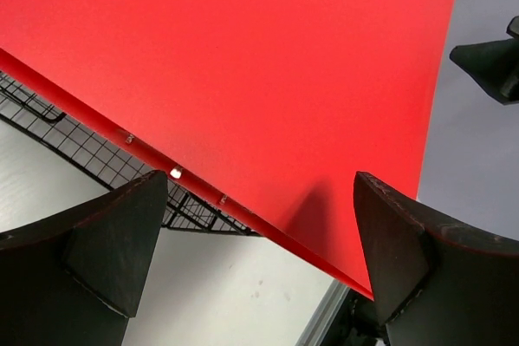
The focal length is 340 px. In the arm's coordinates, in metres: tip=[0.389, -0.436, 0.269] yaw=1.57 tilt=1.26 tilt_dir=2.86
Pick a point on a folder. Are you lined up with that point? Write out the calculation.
Folder: at (243, 60)
Going straight down, the gripper lands at: (255, 180)
Offset right in the image ≈ -0.007 m
Offset up in the image ≈ 0.058 m
Image right, in the arm's axes = (cos(yaw), sin(yaw)) = (cos(1.57), sin(1.57)) = (0.001, 1.000)
Image up, in the arm's axes = (-sin(yaw), cos(yaw)) = (-1.000, 0.001)
Move = offset right × image right + offset up × image up = -0.007 × (0.001, 1.000) + 0.058 × (-1.000, 0.001) = (-0.058, -0.007) m
Target = tip + move = (0.389, -0.436) + (-0.058, -0.007) = (0.331, -0.443) m
Length of the move = √((-0.058)² + (-0.007)²) = 0.058 m
Lined up (within 0.02 m)? 0.058 ≥ 0.02, so no
